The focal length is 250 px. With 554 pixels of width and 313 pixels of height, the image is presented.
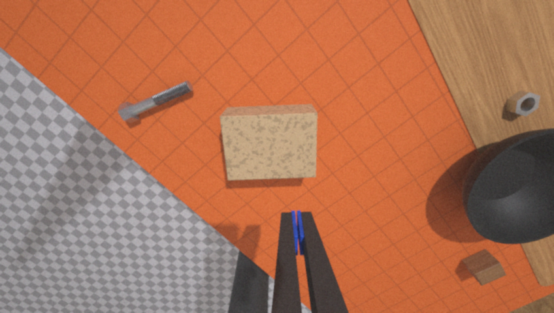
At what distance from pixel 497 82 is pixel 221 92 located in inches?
9.86

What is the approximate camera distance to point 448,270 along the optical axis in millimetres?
319

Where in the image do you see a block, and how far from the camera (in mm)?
(484, 267), 290 mm

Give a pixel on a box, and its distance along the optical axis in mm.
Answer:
(270,141), 210 mm

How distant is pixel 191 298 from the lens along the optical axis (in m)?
1.471

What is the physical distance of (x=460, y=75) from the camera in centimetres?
22.5

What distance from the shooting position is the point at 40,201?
3.966 feet

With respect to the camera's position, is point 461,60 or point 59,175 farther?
point 59,175

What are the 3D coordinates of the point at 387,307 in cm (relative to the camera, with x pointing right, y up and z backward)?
(15.0, -20.7, -34.4)

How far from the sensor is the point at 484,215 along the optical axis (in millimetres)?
264

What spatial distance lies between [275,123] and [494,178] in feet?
0.785

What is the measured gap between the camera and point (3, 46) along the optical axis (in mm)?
215

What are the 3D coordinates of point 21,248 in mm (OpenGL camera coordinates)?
(-1339, -481, -1319)

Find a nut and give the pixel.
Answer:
[527, 105]

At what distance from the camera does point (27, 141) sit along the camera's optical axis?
1.090 metres

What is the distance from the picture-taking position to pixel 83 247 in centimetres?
131.9

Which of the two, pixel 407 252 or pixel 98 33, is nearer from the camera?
pixel 98 33

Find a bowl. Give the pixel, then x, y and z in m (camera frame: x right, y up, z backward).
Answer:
(513,189), at (0.250, -0.035, -0.266)

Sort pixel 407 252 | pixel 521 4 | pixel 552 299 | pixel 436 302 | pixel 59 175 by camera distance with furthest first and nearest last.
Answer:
pixel 59 175
pixel 552 299
pixel 436 302
pixel 407 252
pixel 521 4

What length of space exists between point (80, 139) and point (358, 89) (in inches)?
49.59

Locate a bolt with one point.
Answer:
(150, 103)

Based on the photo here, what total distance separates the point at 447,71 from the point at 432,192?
12.7 cm
